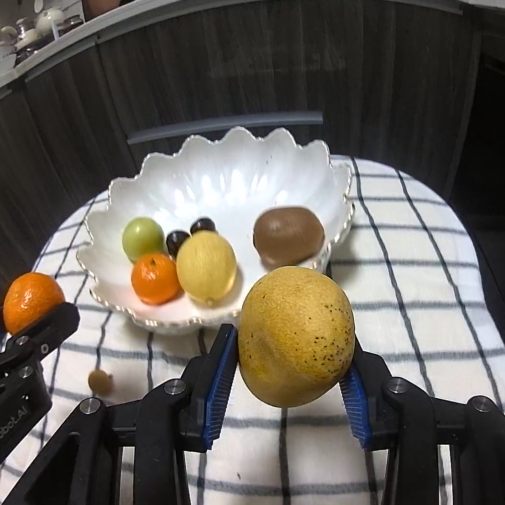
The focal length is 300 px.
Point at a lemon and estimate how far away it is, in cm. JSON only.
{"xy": [207, 265], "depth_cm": 23.6}
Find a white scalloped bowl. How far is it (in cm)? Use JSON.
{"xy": [228, 181], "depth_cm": 38.0}
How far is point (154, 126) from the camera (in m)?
0.744
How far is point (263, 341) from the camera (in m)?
0.090
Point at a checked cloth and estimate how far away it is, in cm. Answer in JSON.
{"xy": [284, 476], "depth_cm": 16.2}
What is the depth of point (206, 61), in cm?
61.0
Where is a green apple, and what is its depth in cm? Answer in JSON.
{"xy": [142, 235], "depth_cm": 28.0}
